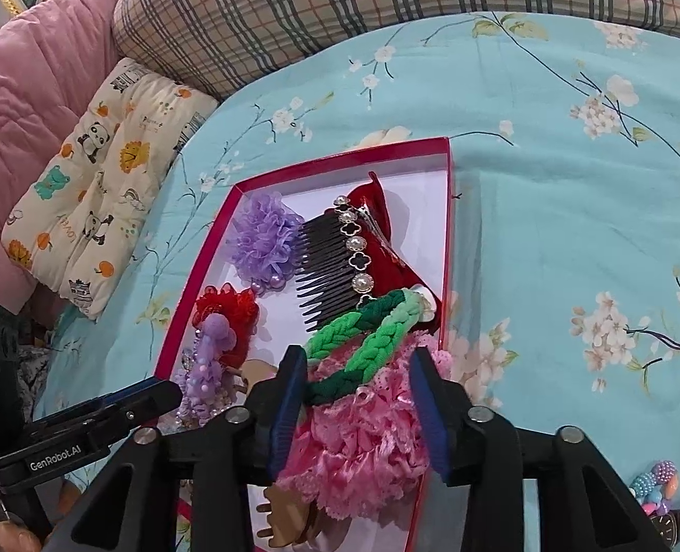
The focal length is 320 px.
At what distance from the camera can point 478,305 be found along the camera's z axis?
166mm

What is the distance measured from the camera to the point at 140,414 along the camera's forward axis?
0.478ft

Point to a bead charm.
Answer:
[662, 477]

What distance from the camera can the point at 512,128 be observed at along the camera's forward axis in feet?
0.67

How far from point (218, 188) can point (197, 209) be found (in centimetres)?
3.8

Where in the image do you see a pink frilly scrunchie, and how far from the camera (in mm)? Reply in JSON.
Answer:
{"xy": [362, 444], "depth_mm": 106}

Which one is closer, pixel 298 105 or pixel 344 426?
pixel 344 426

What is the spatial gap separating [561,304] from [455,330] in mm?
64

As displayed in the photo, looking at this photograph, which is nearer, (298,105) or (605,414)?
(605,414)

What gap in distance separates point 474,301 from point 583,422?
9.3 cm

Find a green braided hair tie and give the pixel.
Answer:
[374, 331]

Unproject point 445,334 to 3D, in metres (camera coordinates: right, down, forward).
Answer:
(0.053, 0.030, 0.153)

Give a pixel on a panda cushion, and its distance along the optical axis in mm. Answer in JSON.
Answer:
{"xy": [98, 174], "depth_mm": 409}

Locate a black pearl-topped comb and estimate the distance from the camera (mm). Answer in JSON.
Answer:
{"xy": [332, 269], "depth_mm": 192}

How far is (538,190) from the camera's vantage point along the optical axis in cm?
18.4

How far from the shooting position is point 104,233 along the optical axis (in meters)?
0.40

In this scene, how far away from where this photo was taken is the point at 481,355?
0.15m

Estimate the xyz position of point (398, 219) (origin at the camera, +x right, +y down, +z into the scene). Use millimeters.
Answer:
(41, -40, 223)

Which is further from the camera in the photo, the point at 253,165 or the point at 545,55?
the point at 253,165

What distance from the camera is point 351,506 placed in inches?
3.86

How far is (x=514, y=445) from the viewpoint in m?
0.06

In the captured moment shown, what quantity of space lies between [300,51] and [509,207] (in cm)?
37.8
